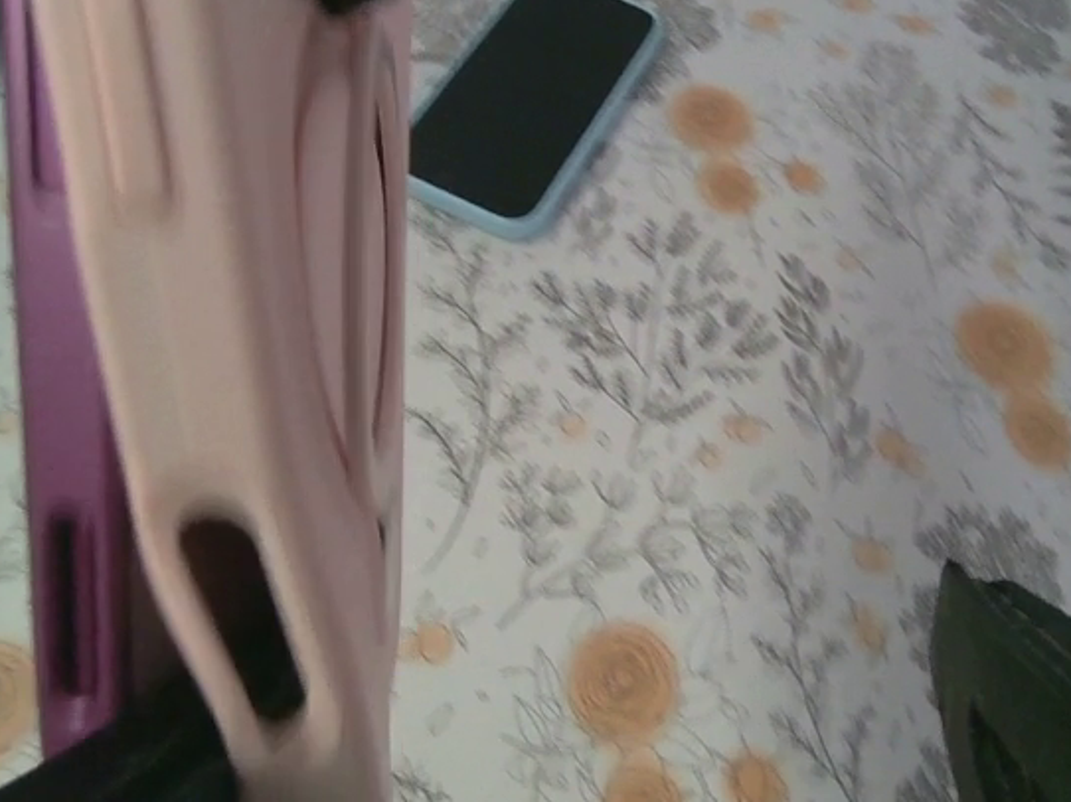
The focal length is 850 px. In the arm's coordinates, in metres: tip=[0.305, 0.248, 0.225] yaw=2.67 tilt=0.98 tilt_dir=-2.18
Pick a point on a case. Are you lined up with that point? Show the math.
Case: pixel (236, 249)
Spot straight below the gripper: (536, 753)
Offset right in the picture ~ -0.039 m
Offset up in the picture ~ 0.016 m
Picture right, in the arm's axes = (cos(yaw), sin(yaw)) = (cos(2.67), sin(2.67)) = (-0.891, 0.454)
Picture up, in the arm's axes = (-sin(yaw), cos(yaw)) = (-0.454, -0.891)
Move = offset right * picture right + offset up * picture up = -0.039 * (-0.891, 0.454) + 0.016 * (-0.454, -0.891) = (0.027, -0.032) m
New position = tip + move = (0.305, 0.248) + (0.027, -0.032) = (0.332, 0.216) m
Distance to move = sqrt(0.027**2 + (-0.032)**2) = 0.042 m
Lined up (within 0.02 m)? 0.042 >= 0.02, so no
